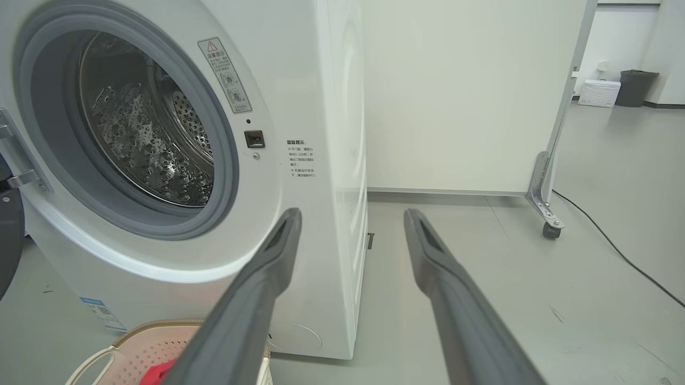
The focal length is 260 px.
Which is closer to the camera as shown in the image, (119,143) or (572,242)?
(119,143)

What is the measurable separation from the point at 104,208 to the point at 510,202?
1.155 meters

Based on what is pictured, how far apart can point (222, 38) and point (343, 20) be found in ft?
0.485

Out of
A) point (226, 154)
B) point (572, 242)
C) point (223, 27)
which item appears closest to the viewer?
point (223, 27)

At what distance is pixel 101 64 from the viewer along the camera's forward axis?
41.6 cm

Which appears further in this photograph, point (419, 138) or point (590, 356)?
point (419, 138)

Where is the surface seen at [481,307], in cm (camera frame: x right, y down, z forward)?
(3.6, 2.5, 6.7)

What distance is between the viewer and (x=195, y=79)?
27.7 cm

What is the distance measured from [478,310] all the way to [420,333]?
0.562 metres

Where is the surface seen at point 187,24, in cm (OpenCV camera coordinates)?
(-15.2, -18.4, 25.2)

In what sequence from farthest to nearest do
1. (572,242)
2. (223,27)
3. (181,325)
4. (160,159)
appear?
(572,242), (160,159), (181,325), (223,27)

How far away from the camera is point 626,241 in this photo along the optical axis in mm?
751

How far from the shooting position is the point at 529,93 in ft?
2.340

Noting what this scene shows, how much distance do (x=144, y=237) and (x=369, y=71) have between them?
68.9 centimetres

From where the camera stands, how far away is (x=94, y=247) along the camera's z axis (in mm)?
431

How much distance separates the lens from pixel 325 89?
25.5 centimetres

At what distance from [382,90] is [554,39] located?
17.70 inches

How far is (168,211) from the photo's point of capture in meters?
0.441

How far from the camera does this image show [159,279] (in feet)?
1.407

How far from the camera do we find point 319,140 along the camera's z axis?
27.8cm

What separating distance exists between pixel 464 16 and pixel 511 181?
0.514 m

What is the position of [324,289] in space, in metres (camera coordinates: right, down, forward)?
(-0.026, 0.119, 0.397)

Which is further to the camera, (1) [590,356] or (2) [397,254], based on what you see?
(2) [397,254]
